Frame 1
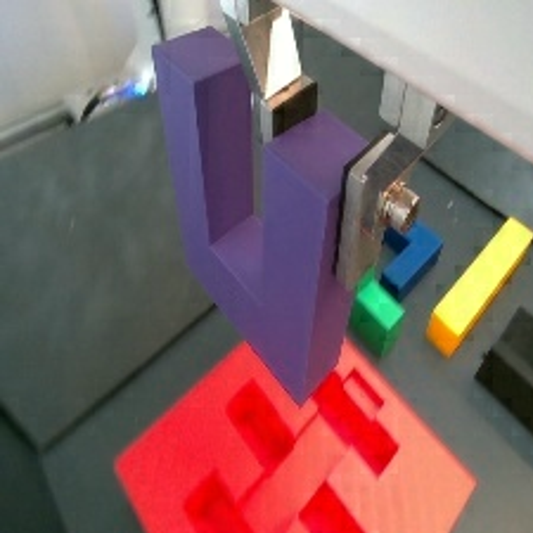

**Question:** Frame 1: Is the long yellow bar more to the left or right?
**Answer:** Right

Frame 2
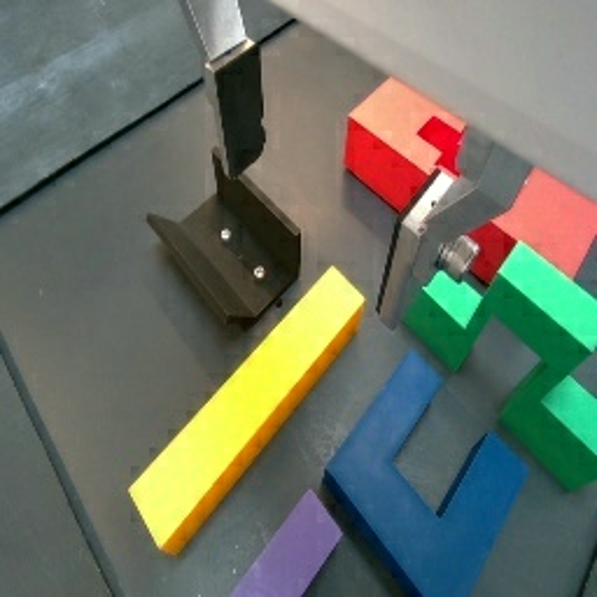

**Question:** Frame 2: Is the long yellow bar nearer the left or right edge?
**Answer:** Left

